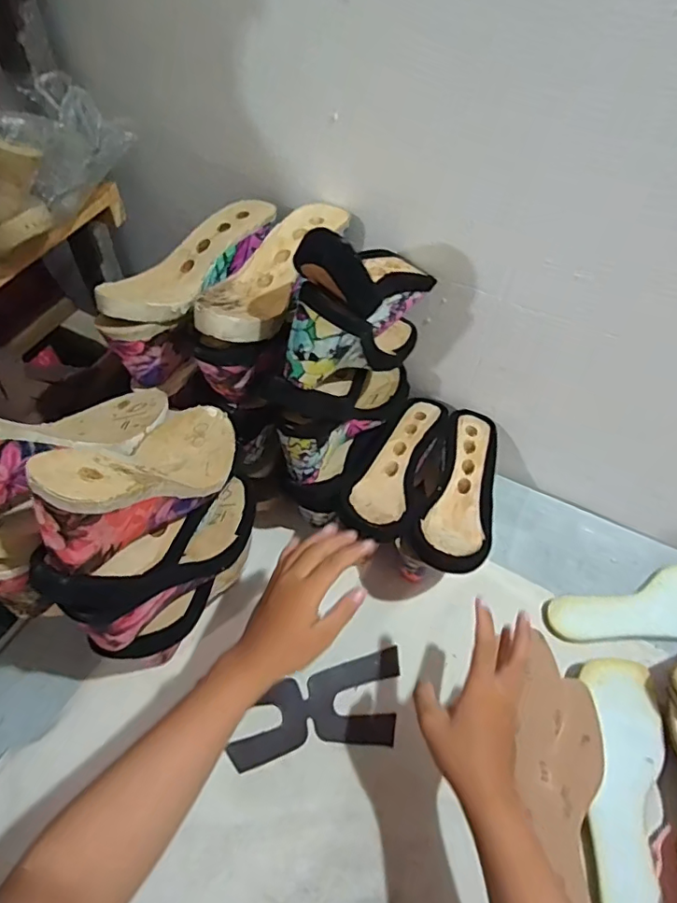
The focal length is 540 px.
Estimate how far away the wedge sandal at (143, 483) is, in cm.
44.2
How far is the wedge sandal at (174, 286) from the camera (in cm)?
58.3
